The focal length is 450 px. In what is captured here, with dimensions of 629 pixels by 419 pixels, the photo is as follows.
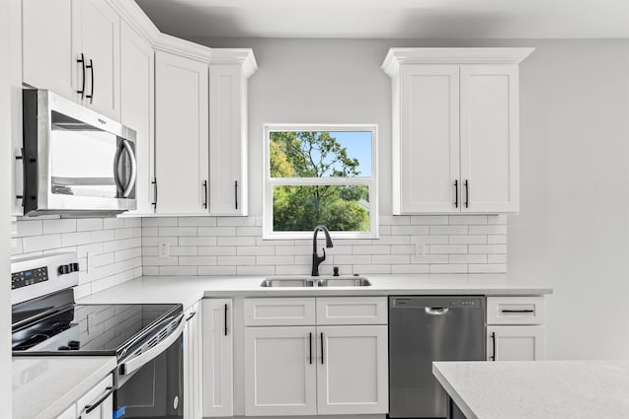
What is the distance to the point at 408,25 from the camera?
303 cm

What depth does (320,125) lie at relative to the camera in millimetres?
3242

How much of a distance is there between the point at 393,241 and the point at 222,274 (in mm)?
1225

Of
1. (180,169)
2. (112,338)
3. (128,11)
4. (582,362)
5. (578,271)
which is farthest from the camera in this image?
(578,271)

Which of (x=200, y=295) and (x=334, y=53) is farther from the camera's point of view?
(x=334, y=53)

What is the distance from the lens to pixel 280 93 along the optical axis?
3.21 m

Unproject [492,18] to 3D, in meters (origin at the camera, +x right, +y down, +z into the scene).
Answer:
(1.16, -1.25, 2.95)

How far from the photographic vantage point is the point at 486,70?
2884 millimetres

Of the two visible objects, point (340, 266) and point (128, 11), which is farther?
point (340, 266)

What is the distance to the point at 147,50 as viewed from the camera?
2.58 meters

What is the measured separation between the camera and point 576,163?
3.27 m

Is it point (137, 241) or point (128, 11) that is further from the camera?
point (137, 241)

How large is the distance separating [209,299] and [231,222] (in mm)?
710

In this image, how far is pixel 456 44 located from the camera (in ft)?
10.7

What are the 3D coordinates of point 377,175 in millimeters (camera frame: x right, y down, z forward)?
(453, -241, 3247)

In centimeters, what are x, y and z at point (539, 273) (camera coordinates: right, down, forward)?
(163, 46, 328)

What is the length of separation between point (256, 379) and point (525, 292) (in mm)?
1633

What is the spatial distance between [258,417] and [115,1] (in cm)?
236

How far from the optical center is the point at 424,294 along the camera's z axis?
103 inches

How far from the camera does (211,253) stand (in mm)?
3161

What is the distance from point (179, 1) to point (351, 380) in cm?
245

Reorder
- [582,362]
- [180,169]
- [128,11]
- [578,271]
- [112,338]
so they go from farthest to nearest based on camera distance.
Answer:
[578,271] → [180,169] → [128,11] → [112,338] → [582,362]

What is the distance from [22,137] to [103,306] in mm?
1050
